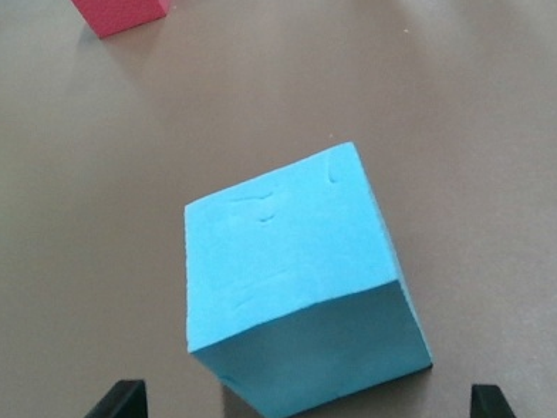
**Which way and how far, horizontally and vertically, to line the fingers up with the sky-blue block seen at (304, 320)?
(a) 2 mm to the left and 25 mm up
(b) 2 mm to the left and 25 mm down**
(a) 2 mm to the left and 25 mm up

